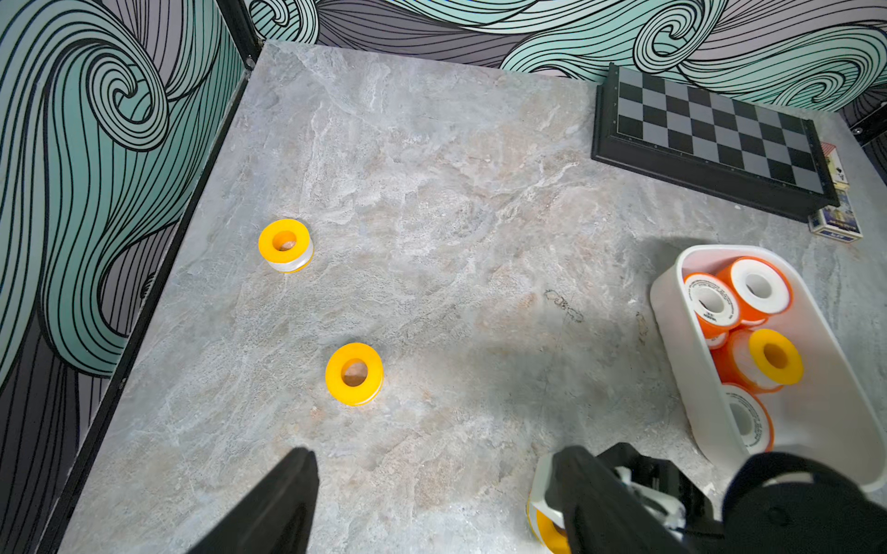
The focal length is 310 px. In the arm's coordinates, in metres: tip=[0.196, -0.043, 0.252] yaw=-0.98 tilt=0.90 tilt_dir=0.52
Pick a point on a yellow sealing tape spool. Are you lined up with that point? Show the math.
Yellow sealing tape spool: pixel (355, 352)
Where the gripper would land if it went straight down: (417, 439)
Error right in the image ~ -0.069 m
Error up in the image ~ 0.081 m
Image right, in the arm's axes = (cos(yaw), sin(yaw)) = (cos(-0.98), sin(-0.98)) = (0.557, -0.830)
Image up, in the arm's axes = (-sin(yaw), cos(yaw)) = (0.830, 0.557)
Move = error right * image right + error up * image up = -0.069 * (0.557, -0.830) + 0.081 * (0.830, 0.557) = (0.029, 0.102) m
Target = tip + move = (0.196, -0.043) + (0.029, 0.102) = (0.225, 0.059) m
Length of the move = sqrt(0.029**2 + 0.102**2) = 0.106 m
Lined up (within 0.02 m)? 0.106 >= 0.02, so no
